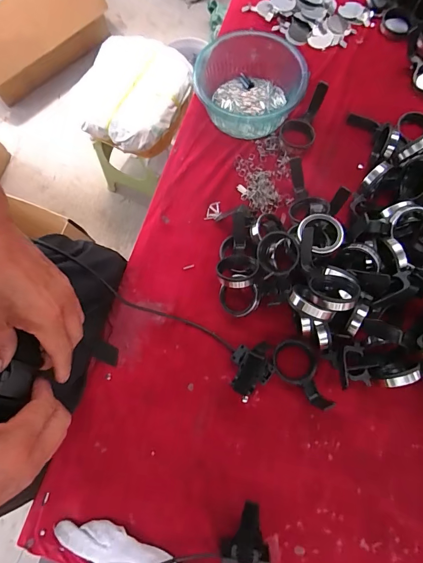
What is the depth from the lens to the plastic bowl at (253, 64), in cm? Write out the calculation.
Edge pixels: (193, 84), (308, 84)
Real size parallel to the image plane ≈ 23.4 cm
Apparent size = 308 − 193 = 115 px
Focal length ≈ 350 px
Distance from the camera = focal length × real size / apparent size = 350 × 23.4 / 115 = 71.2 cm
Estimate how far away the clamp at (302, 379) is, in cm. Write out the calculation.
Edge pixels: (294, 338), (320, 409)
Real size parallel to the image plane ≈ 12.3 cm
Apparent size = √((320 − 294)² + (409 − 338)²) = 76 px
Distance from the camera = focal length × real size / apparent size = 350 × 12.3 / 76 = 56.6 cm
